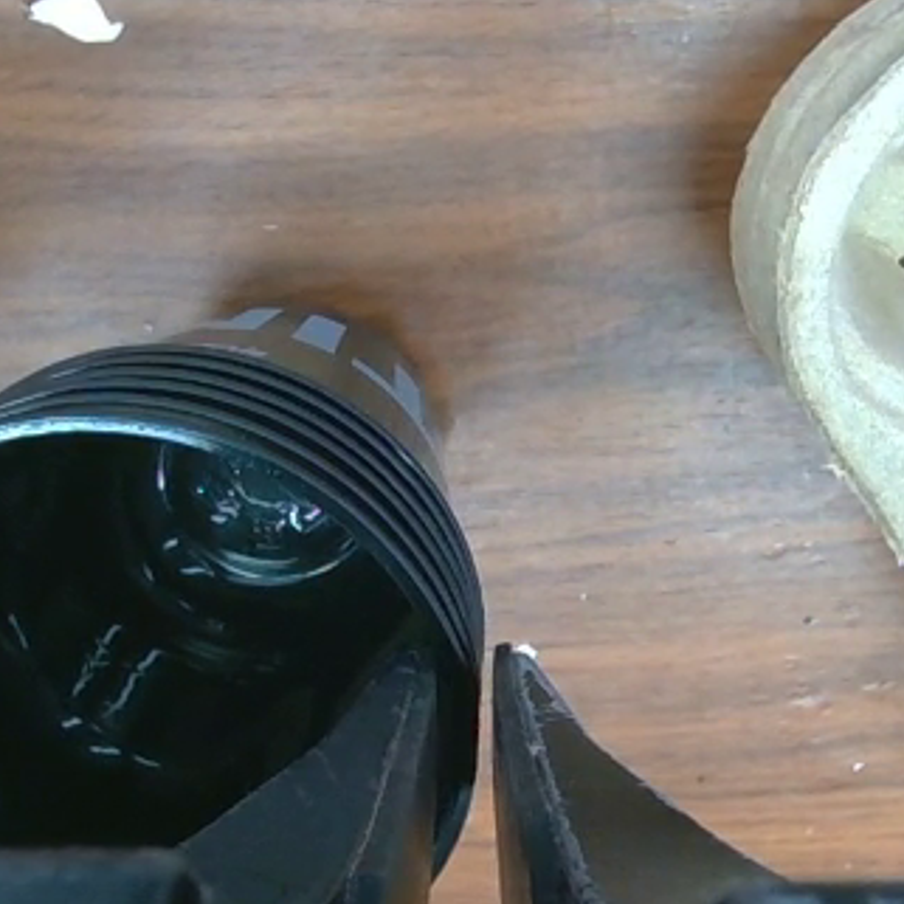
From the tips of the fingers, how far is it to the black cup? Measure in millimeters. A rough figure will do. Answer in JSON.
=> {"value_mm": 88}
